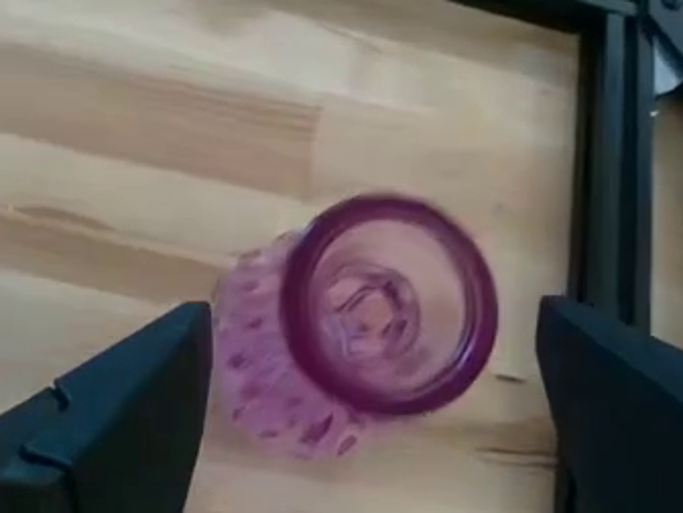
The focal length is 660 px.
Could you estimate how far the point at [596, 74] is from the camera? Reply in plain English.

The distance from the camera to the point at [596, 74] is 254 mm.

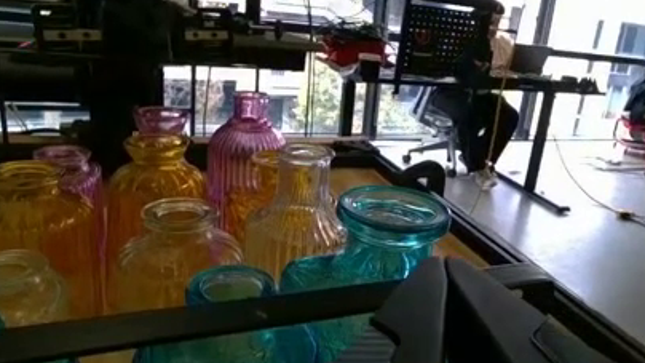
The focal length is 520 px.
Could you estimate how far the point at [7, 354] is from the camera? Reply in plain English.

The distance from the camera to the point at [7, 354] is 126 mm.

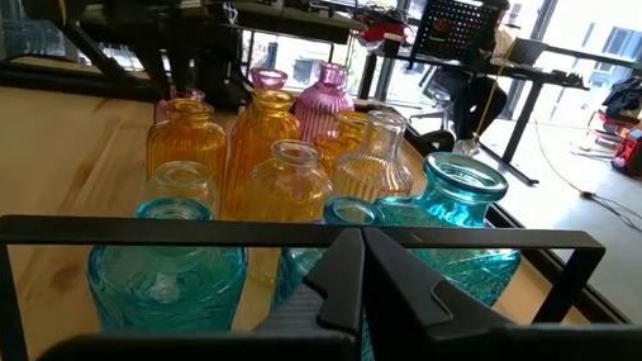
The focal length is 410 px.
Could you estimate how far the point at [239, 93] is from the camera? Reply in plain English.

The distance from the camera to the point at [239, 93] is 749 mm.

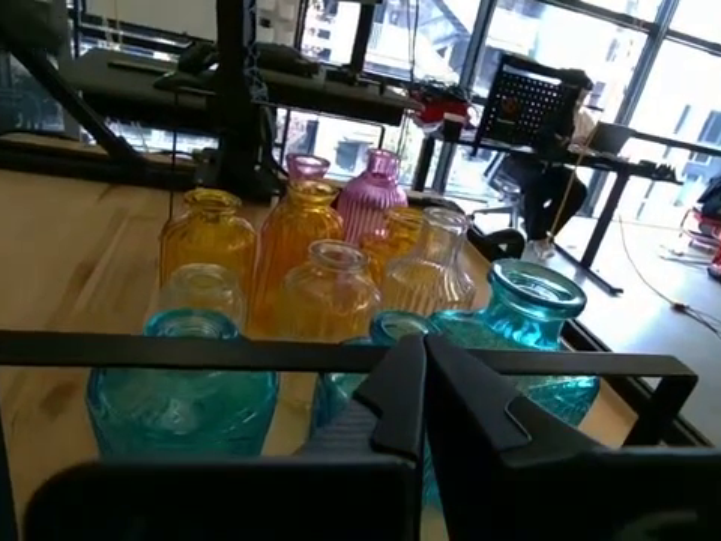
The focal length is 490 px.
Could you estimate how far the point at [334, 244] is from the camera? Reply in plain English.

The distance from the camera to the point at [334, 244] is 296 mm.

